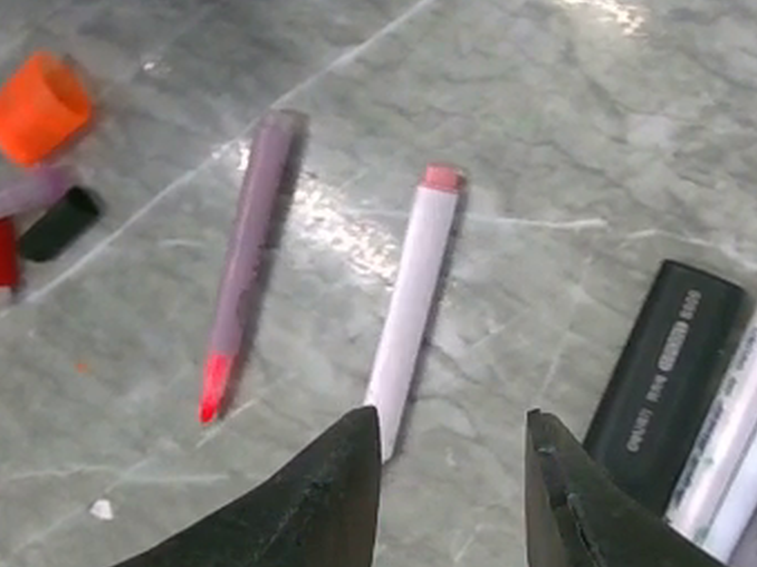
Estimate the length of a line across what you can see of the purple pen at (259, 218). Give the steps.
Physical size ≈ 10.7 cm
Edge pixels: (213, 421), (285, 109)
Apparent size = √((285 − 213)² + (421 − 109)²) = 320 px
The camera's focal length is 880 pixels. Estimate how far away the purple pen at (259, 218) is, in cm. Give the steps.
Depth = focal length × physical size / apparent size = 880 × 10.7 / 320 = 29.4 cm
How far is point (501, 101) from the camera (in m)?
0.259
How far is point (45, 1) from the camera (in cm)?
30.1
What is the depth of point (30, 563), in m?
0.333
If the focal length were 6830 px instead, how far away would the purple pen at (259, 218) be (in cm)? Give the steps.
Depth = focal length × physical size / apparent size = 6830 × 10.7 / 320 = 228.4 cm
